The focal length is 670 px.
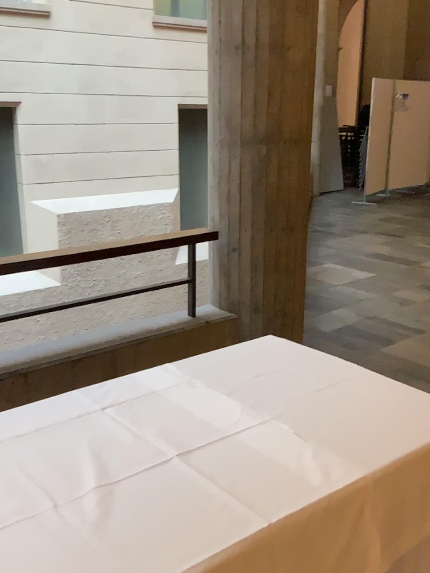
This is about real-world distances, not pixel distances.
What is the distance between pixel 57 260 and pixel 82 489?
1.49 meters

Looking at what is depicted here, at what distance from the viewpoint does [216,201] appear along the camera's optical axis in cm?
337

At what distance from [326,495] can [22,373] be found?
5.81 ft

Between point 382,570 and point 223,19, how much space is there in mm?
2456

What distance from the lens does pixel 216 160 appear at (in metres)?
3.31

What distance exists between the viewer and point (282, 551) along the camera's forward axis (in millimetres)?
1366

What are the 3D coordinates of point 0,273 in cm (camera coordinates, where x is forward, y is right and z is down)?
(276, -88, -5)

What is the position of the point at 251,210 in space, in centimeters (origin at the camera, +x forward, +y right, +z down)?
(335, 18, -38)

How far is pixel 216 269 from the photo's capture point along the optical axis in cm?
349

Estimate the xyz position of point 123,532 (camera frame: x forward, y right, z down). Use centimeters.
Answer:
(131, -18, 48)

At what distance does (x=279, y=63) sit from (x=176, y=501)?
2.33 metres

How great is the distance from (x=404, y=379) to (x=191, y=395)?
2.26 metres

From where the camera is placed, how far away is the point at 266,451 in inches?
64.0

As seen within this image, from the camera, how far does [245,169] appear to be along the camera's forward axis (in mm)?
3301

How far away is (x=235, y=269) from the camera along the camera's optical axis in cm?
344

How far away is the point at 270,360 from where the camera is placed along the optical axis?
2169 millimetres

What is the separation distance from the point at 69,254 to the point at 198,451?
1460 mm

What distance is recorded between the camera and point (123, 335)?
322 cm
